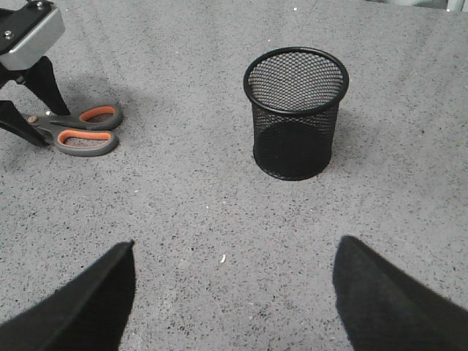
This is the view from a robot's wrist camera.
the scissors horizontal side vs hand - left
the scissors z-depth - 418mm
